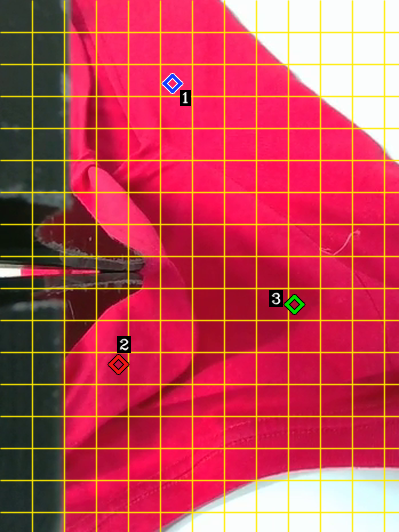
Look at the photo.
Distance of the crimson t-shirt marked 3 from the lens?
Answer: 20.7 centimeters.
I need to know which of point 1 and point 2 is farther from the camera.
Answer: Point 1.
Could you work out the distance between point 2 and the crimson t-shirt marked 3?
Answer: 9.6 centimeters.
